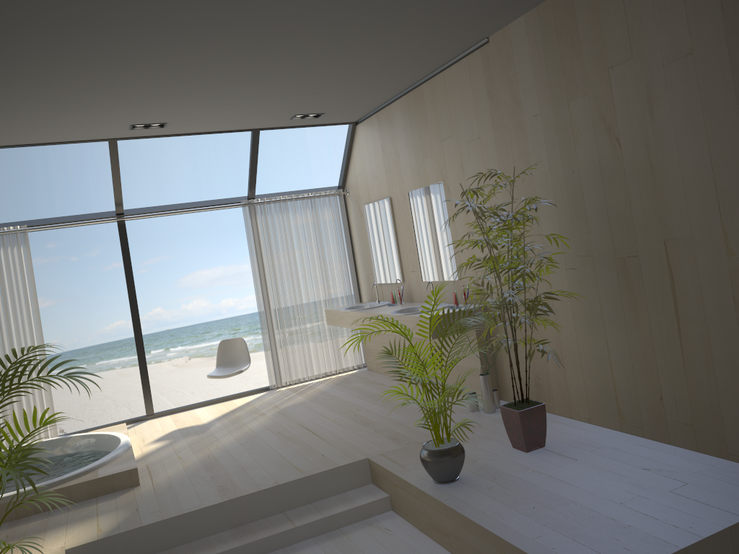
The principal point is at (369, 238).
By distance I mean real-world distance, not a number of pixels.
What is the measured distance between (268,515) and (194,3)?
3.00 m

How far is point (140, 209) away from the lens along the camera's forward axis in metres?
6.65

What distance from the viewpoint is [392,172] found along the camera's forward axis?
635cm

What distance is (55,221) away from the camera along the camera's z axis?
6.30 m

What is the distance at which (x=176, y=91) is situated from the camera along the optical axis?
4765 millimetres

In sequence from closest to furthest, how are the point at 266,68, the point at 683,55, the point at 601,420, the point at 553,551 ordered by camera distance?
the point at 553,551
the point at 683,55
the point at 601,420
the point at 266,68

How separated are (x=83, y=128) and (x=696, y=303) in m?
4.79

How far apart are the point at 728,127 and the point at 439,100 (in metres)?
2.64

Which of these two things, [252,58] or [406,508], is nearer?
[406,508]

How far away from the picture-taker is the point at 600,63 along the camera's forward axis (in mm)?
3725

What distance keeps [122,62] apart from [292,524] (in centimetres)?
300

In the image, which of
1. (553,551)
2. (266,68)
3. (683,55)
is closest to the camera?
(553,551)

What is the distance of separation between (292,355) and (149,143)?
11318mm

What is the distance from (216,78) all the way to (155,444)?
3.12m

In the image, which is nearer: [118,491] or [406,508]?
[406,508]

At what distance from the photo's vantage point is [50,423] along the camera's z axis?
2.81m

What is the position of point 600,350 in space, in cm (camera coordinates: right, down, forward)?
(146, 71, 405)

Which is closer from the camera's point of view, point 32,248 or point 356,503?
point 356,503

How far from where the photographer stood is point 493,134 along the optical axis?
4747 mm

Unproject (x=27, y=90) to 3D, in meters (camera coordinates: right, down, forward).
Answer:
(-2.26, -0.98, 4.22)

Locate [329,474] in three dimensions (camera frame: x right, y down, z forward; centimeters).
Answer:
(-26, 152, 412)

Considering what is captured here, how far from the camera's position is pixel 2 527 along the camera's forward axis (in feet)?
13.1

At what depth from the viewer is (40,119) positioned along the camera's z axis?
16.2 ft
